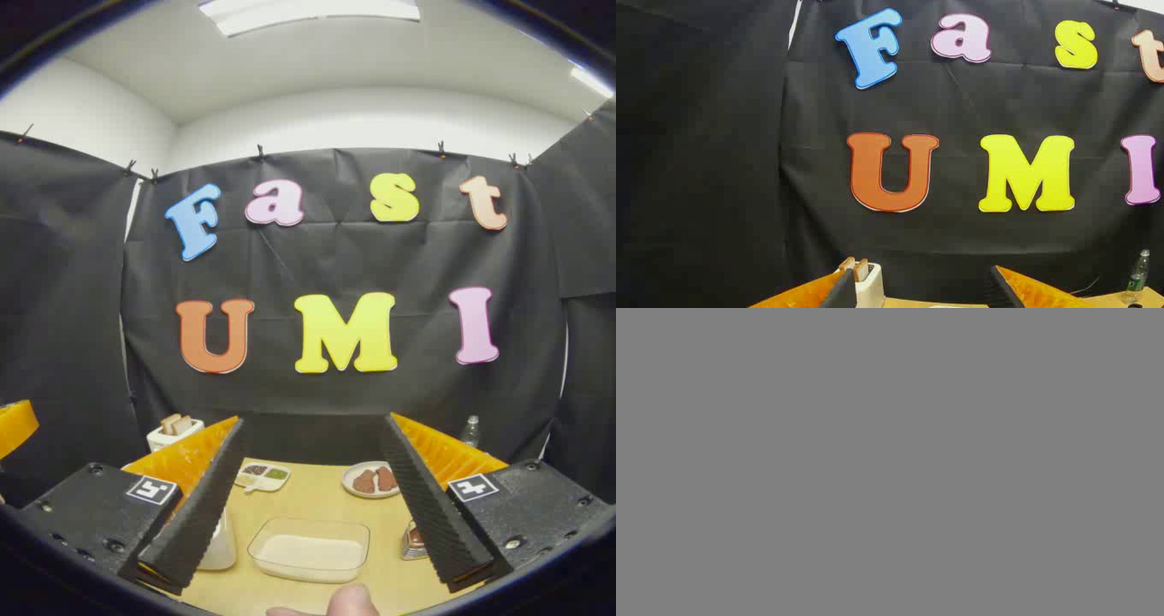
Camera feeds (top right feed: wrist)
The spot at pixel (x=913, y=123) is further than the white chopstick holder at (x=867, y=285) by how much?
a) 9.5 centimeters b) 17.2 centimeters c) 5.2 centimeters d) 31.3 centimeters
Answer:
d) 31.3 centimeters
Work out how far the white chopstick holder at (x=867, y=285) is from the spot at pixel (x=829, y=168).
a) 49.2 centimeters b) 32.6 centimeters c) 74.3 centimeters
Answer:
a) 49.2 centimeters
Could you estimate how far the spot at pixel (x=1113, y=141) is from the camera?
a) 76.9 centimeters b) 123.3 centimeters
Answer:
a) 76.9 centimeters
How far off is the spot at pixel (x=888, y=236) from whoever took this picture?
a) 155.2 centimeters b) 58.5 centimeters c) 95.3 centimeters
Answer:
c) 95.3 centimeters
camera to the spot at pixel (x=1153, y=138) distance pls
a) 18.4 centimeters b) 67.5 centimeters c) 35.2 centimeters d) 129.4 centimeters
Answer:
b) 67.5 centimeters
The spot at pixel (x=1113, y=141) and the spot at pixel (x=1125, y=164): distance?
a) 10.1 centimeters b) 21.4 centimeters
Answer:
a) 10.1 centimeters
